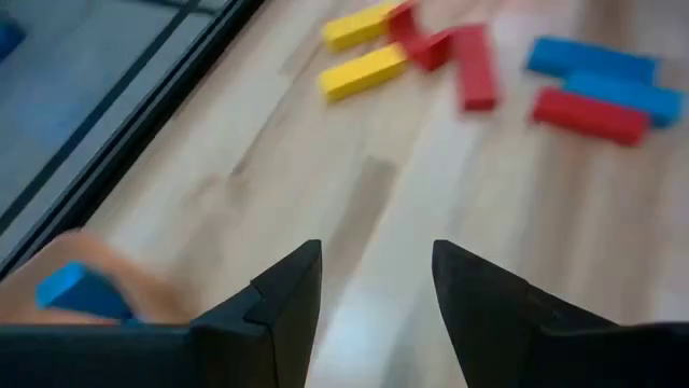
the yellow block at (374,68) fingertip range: 24 centimeters.
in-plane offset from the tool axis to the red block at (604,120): 18 centimeters to the right, 2 centimeters up.
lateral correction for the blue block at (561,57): Right.
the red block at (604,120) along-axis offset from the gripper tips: 16 centimeters.
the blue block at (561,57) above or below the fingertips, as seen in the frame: Above.
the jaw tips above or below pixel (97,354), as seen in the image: Above.
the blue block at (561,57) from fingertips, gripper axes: 16 centimeters to the right, 7 centimeters up, 21 centimeters forward.
